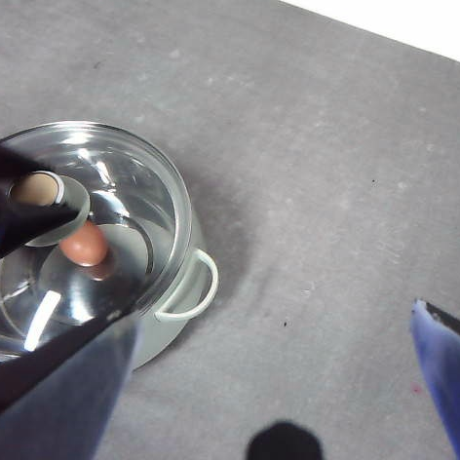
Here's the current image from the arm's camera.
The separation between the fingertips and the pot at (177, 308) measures 289 mm.
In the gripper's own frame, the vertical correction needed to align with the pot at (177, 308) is 145 mm down.
